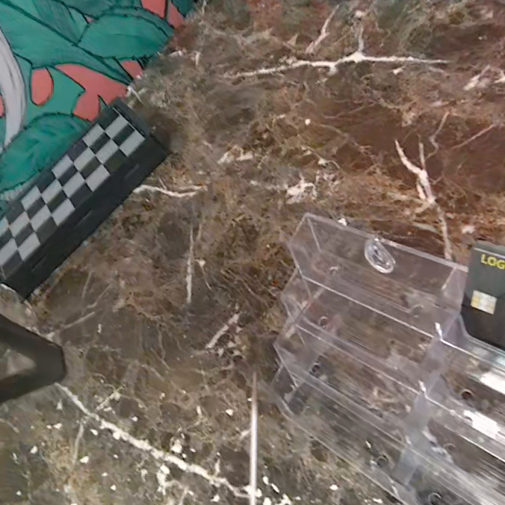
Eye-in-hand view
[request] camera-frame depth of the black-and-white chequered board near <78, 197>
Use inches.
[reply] Maybe 22.9 in.
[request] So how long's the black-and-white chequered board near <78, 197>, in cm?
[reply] 23.6 cm, roughly.
